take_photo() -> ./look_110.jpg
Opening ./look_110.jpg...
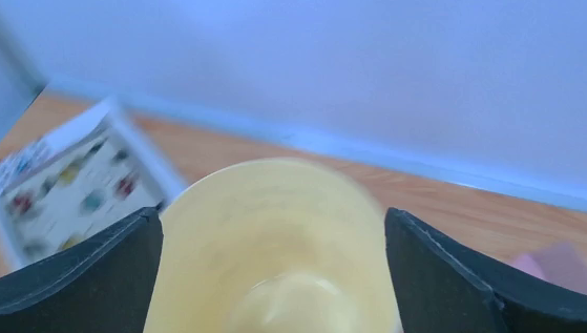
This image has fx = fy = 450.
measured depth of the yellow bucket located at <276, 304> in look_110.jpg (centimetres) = 60.6
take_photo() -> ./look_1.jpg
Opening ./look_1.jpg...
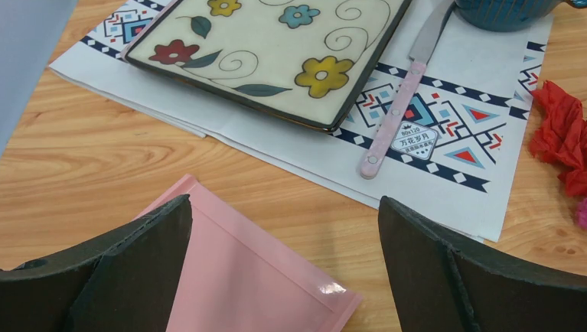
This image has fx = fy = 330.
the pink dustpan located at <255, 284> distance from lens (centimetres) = 20.2
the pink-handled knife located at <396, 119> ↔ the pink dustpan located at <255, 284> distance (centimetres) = 15.1
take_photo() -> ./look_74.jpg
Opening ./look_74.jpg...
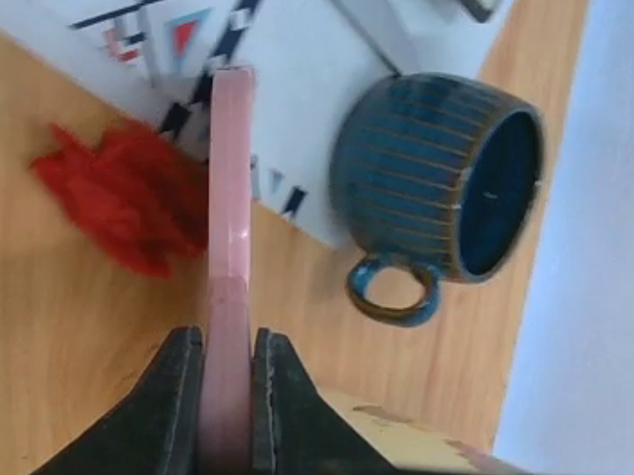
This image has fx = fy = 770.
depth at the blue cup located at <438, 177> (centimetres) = 29.6
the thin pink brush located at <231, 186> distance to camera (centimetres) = 16.2
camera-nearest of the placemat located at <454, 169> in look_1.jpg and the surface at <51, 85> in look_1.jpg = placemat located at <454, 169> in look_1.jpg
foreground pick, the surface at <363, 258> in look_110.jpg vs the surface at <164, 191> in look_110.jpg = surface at <363, 258> in look_110.jpg
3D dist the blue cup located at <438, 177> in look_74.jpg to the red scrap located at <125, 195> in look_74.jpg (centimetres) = 11.9
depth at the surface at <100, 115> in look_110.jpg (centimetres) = 82.3
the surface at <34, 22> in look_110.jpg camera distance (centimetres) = 77.6
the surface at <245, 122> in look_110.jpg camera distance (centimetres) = 79.0
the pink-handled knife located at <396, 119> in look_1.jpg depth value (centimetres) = 24.4
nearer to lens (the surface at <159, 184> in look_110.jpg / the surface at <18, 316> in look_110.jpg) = surface at <18, 316> in look_110.jpg
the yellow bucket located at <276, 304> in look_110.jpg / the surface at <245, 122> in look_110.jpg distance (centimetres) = 32.7
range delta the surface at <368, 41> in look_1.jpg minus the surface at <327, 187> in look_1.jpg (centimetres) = 4.4
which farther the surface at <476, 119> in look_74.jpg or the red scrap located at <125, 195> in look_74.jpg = surface at <476, 119> in look_74.jpg
